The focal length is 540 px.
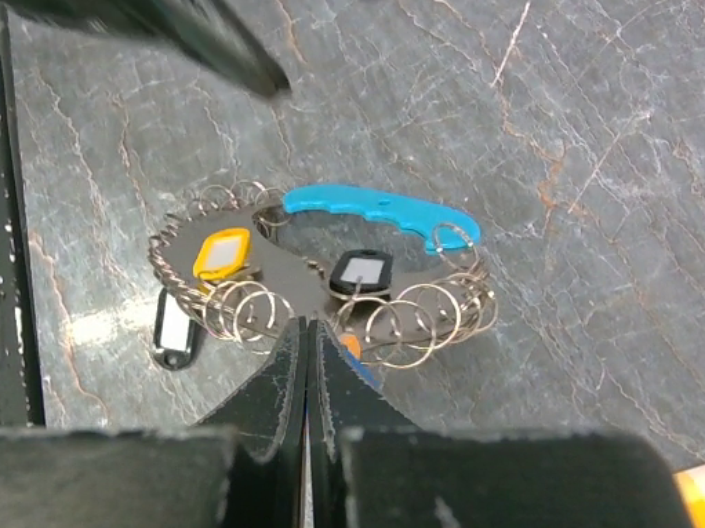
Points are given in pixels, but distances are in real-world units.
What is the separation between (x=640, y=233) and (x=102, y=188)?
0.31m

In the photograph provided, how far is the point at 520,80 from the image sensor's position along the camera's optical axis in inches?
12.98

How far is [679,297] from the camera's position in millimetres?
297

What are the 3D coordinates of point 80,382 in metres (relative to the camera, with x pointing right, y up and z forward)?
(-0.146, -0.064, 0.280)

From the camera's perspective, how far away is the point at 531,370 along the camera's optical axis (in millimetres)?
286

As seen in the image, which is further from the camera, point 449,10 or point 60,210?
point 449,10

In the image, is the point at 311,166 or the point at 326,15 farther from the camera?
the point at 326,15

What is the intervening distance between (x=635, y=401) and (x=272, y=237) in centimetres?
20.7

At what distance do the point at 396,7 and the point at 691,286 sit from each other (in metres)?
0.24

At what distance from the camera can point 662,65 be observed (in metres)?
0.33

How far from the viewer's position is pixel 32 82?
0.33 metres

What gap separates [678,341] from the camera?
29.0 cm

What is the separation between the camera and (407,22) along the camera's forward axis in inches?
13.39

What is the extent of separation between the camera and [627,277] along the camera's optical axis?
29.9 cm

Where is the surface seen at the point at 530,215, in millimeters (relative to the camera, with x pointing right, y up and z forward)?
(99, 27, 307)

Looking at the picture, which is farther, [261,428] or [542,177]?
[542,177]

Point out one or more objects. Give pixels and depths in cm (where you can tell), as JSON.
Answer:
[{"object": "grey marbled counter", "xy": [567, 94], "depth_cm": 32.8}, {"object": "keyring", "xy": [192, 224]}]

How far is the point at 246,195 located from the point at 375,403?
235 mm
